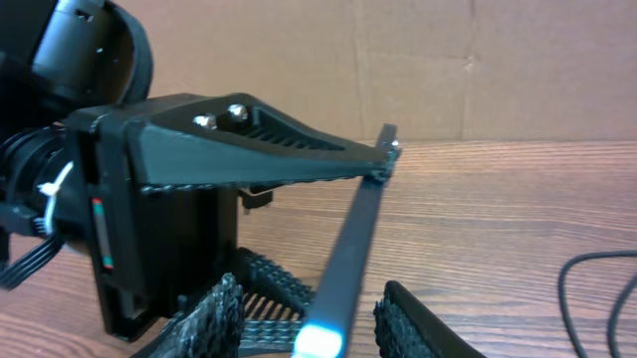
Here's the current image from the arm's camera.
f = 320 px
Q: Is the distance from the camera to the surface at x=360, y=155 greater than the distance to the surface at x=546, y=270?
1) No 2) Yes
A: 1
Q: Which lies at the greater depth: the surface at x=214, y=319 or the surface at x=35, y=84?
1) the surface at x=214, y=319 2) the surface at x=35, y=84
A: 2
Q: From where this photo was taken, how far away is the surface at x=469, y=100?
1) 90.2 centimetres 2) 44.6 centimetres 3) 63.4 centimetres 4) 128.2 centimetres
A: 2
Q: Depth check: which is nearer the camera, the surface at x=102, y=23 or the surface at x=490, y=205?
1) the surface at x=102, y=23 2) the surface at x=490, y=205
A: 1
Q: What is the direct line distance between the surface at x=546, y=270 and the surface at x=360, y=155?
1) 42.7 centimetres 2) 30.0 centimetres
A: 2
